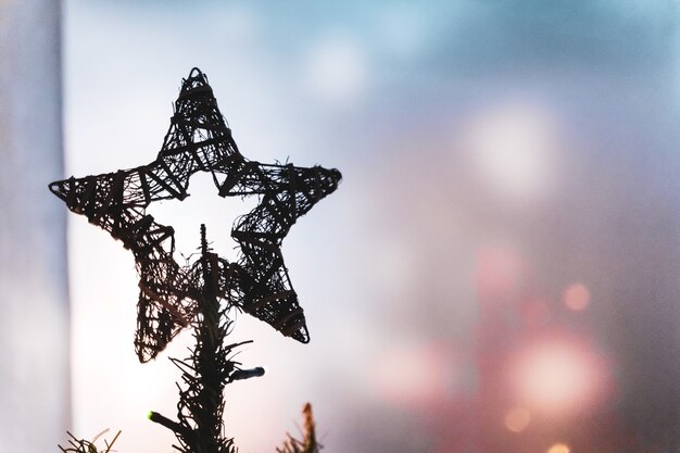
The distance from the camera to the star tree topper seen at 249,230 is 26 in.
